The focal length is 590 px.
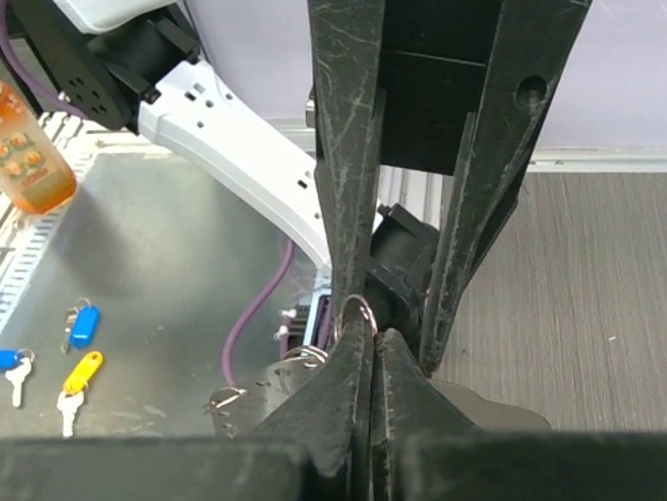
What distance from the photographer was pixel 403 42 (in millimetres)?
168

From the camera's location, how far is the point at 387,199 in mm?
678

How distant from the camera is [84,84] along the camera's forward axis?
42.5cm

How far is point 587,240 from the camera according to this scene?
0.599 meters

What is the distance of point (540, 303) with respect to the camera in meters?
0.562

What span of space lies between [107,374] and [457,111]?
20.53 inches

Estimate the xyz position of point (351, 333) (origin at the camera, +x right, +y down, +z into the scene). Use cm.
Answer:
(0.4, 1.9, 13.6)

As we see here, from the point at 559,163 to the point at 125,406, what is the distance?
0.549 meters

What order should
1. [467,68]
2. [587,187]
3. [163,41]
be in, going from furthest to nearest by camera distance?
[587,187]
[163,41]
[467,68]

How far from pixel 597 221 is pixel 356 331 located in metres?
0.553

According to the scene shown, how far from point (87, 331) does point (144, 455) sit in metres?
0.648

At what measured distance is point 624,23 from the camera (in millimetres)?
603

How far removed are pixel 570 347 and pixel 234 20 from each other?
1.688 ft

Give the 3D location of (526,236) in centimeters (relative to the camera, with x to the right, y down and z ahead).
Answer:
(20.9, -1.5, 61.7)

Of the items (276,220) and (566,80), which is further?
(566,80)

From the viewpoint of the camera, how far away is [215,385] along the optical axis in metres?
0.571

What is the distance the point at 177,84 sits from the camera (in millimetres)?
442

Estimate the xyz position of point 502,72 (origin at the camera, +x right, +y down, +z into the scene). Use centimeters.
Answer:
(4.3, -4.5, 14.5)

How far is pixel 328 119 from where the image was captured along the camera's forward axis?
15.5 centimetres

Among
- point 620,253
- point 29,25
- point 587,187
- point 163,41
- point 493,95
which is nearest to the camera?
point 493,95

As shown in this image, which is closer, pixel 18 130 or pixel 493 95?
pixel 493 95

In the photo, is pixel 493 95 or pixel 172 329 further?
pixel 172 329

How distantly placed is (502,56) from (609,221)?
0.532 metres
